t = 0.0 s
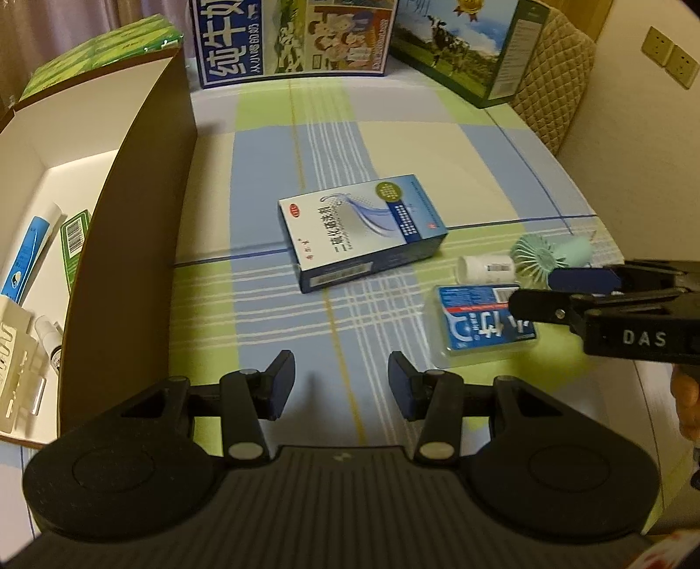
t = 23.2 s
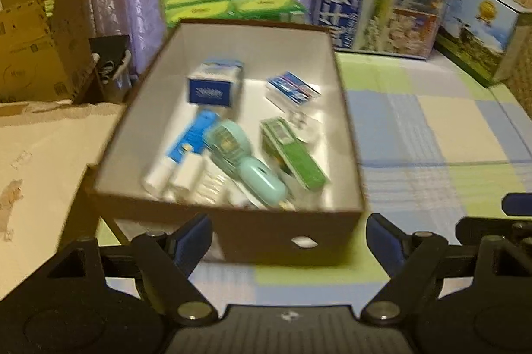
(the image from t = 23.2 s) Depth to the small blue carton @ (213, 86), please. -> Roughly 43.2 cm.
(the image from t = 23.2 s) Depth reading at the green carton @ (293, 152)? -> It's about 37.6 cm away.
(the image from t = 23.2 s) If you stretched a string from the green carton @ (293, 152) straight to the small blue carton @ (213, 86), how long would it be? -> Just about 15.3 cm.
